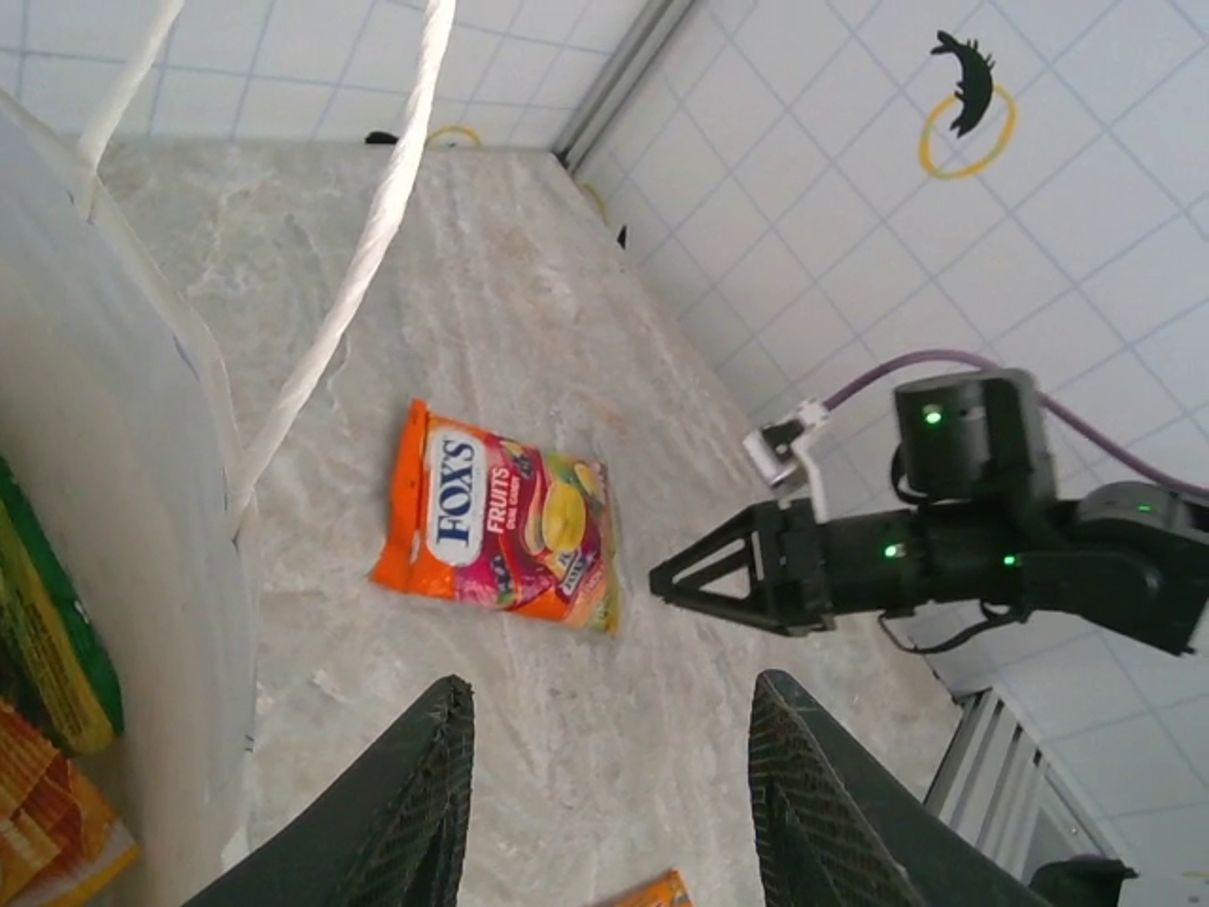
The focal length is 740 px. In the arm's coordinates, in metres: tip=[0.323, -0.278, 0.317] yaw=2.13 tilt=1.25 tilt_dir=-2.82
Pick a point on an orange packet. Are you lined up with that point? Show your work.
Orange packet: at (48, 832)
Spot straight below the gripper: below the picture
Offset right in the picture ~ -0.056 m
Offset up in the picture ~ 0.009 m
Picture right, in the arm's axes = (cos(yaw), sin(yaw)) = (cos(2.13), sin(2.13)) = (-0.531, 0.848)
Picture up, in the arm's axes = (-sin(yaw), cos(yaw)) = (-0.848, -0.531)
Move = offset right * picture right + offset up * picture up = -0.056 * (-0.531, 0.848) + 0.009 * (-0.848, -0.531) = (0.022, -0.052) m
Target = tip + move = (0.323, -0.278) + (0.022, -0.052) = (0.345, -0.330) m
Length of the move = sqrt(0.022**2 + (-0.052)**2) = 0.056 m
Lined up (within 0.02 m)? 0.056 >= 0.02, so no
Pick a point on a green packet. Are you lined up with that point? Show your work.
Green packet: at (48, 633)
Spot straight below the gripper: below the picture
Offset right in the picture ~ -0.076 m
Offset up in the picture ~ 0.059 m
Picture right, in the arm's axes = (cos(yaw), sin(yaw)) = (cos(2.13), sin(2.13)) = (-0.531, 0.848)
Picture up, in the arm's axes = (-sin(yaw), cos(yaw)) = (-0.848, -0.531)
Move = offset right * picture right + offset up * picture up = -0.076 * (-0.531, 0.848) + 0.059 * (-0.848, -0.531) = (-0.010, -0.096) m
Target = tip + move = (0.323, -0.278) + (-0.010, -0.096) = (0.313, -0.374) m
Length of the move = sqrt((-0.010)**2 + (-0.096)**2) = 0.097 m
Lined up (within 0.02 m)? 0.097 >= 0.02, so no
